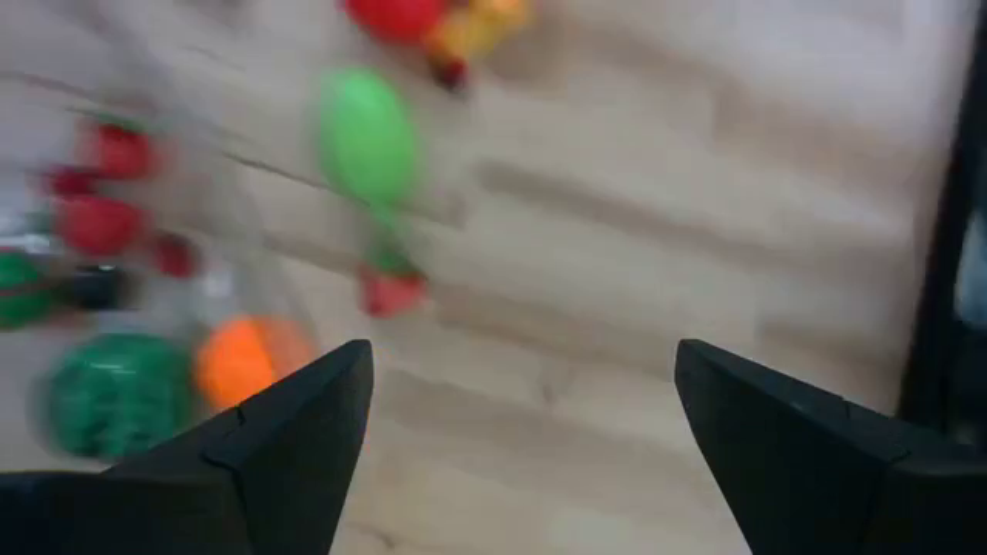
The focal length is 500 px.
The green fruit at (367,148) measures 2 inches across.
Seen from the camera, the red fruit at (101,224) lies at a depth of 10 inches.
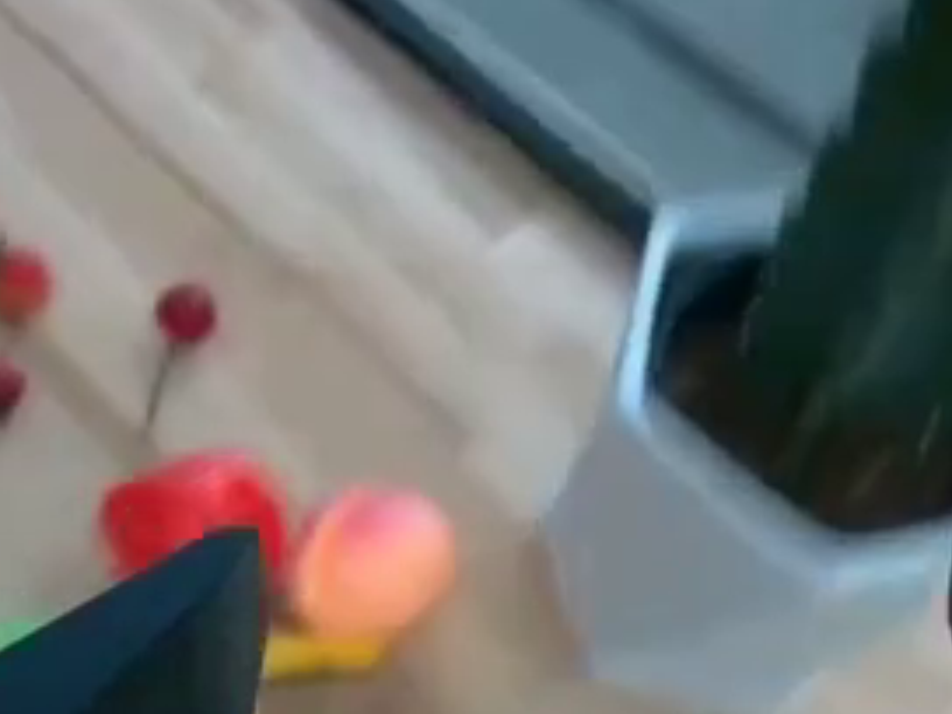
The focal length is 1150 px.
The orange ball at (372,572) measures 2 inches across.
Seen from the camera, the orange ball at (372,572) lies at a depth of 15 inches.
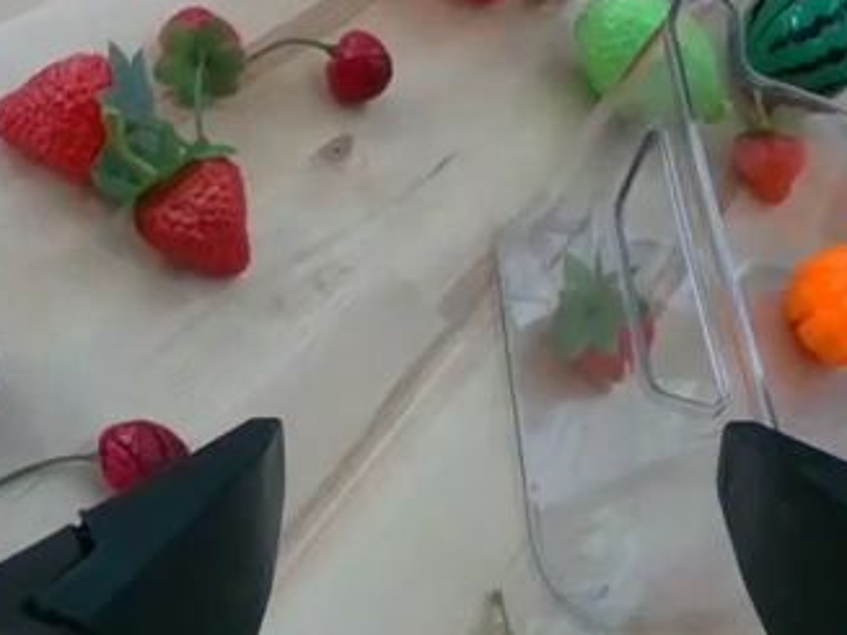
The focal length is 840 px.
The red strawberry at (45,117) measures 1 inch across.
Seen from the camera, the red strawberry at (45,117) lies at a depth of 9 inches.
